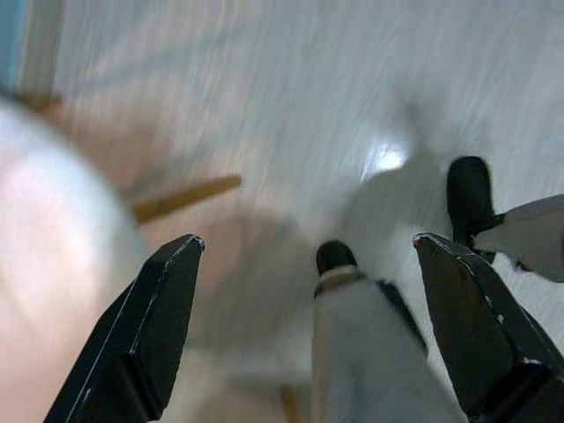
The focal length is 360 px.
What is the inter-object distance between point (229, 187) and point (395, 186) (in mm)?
293

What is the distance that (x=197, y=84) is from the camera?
2.031 feet

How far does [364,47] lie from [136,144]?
1.439 ft

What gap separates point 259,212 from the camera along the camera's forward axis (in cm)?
65.4

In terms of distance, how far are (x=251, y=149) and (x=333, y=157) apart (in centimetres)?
14.5

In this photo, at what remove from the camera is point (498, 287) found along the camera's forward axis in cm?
7.7

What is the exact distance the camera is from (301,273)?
656mm

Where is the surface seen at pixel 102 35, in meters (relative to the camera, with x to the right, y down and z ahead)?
(-0.319, -0.305, 0.624)

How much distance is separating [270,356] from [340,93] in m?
0.493

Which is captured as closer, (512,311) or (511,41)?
(512,311)

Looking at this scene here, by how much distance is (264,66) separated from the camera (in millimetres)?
620

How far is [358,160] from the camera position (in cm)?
62.1

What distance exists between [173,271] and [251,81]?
0.591 meters

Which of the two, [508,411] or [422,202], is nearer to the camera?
[508,411]

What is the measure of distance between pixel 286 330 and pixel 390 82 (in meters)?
0.476

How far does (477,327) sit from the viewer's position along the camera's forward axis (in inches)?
3.04

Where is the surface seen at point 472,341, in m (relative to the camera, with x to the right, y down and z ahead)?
(0.041, 0.029, 0.079)

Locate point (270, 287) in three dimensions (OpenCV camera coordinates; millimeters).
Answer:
(-27, 142, 664)

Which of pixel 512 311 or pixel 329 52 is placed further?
pixel 329 52

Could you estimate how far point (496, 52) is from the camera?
0.577m

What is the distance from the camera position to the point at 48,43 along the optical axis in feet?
1.985
